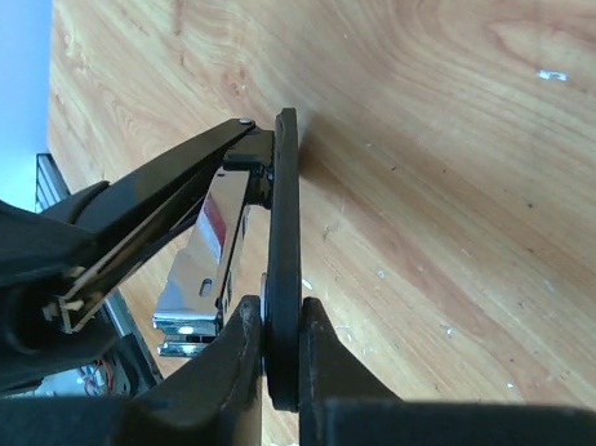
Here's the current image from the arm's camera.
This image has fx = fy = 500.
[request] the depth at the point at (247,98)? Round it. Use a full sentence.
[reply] The distance between the camera and the point at (247,98) comes out to 0.29 m.
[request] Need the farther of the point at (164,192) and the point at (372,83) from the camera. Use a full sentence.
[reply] Between the point at (164,192) and the point at (372,83), the one lying at greater depth is the point at (372,83).
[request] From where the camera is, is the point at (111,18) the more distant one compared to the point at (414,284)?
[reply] yes
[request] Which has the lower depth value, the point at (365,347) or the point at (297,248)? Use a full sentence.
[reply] Looking at the point at (365,347) and the point at (297,248), the camera sits closer to the point at (297,248).
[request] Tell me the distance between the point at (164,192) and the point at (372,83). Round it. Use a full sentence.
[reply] Between the point at (164,192) and the point at (372,83), the distance is 0.10 m.
